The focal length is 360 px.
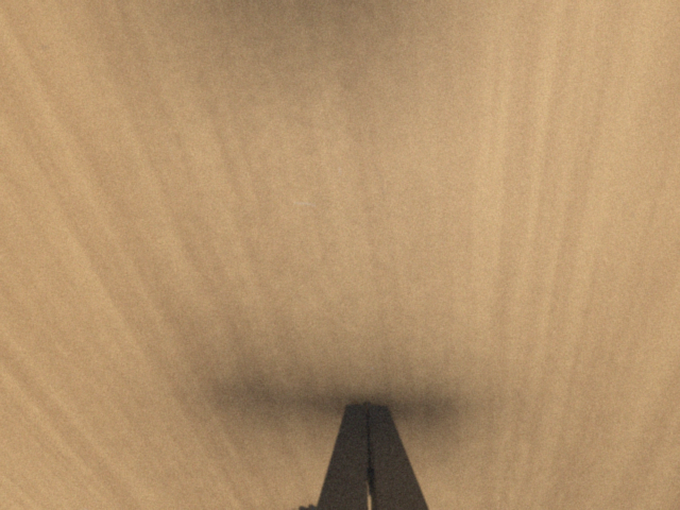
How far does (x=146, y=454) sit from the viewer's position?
0.163 meters

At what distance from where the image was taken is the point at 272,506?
0.181m

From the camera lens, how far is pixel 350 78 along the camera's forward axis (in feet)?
0.270

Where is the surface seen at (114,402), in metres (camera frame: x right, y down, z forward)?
(-0.091, 0.059, 0.145)

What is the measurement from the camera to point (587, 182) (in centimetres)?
9.2

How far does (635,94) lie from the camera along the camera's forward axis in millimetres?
81

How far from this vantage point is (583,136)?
0.284ft

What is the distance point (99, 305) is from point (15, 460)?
12.0 cm

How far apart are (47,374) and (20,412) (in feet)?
0.107

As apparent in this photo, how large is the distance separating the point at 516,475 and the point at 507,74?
16.2cm

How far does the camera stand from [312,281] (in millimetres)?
111

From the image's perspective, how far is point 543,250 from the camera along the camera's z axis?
0.102 metres

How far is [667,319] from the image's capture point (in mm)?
112

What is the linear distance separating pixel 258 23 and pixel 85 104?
0.156ft

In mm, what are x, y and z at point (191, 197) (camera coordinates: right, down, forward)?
(-41, -16, 99)

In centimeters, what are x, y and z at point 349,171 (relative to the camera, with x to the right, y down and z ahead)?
(0.2, -2.2, 9.3)

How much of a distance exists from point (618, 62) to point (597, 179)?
27 millimetres
